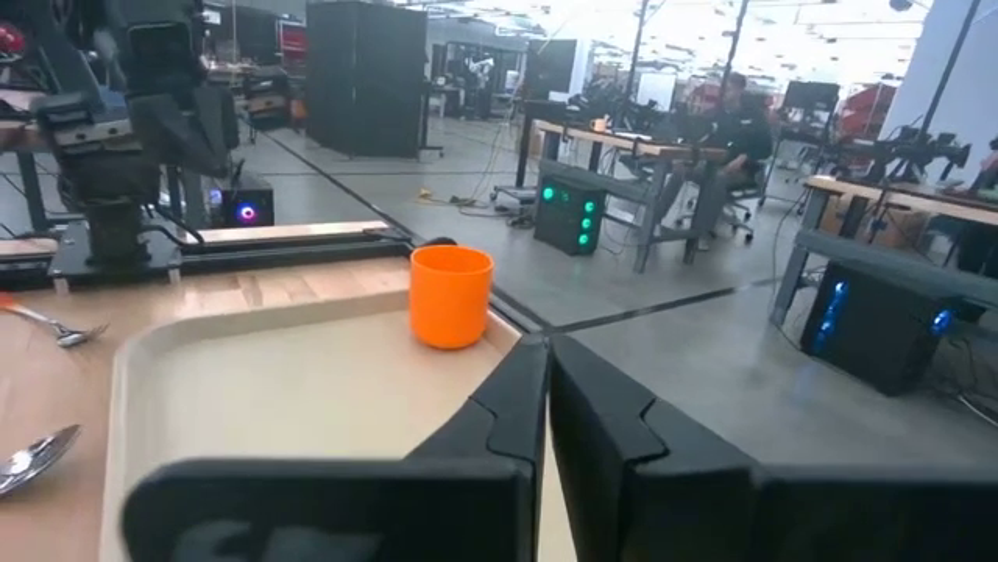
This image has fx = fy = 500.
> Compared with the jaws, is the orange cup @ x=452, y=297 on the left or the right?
Left, judging by the image.
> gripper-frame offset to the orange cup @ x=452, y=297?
Move the gripper 2.2 inches left, 5.5 inches down and 14.5 inches forward.
